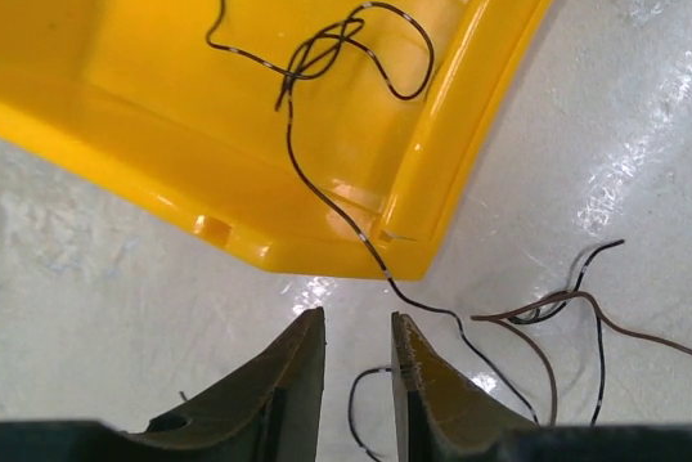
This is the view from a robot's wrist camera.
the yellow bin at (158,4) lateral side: Left.
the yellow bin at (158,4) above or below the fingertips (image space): Above.
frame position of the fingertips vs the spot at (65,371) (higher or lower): Higher.
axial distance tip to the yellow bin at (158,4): 12.4 cm.
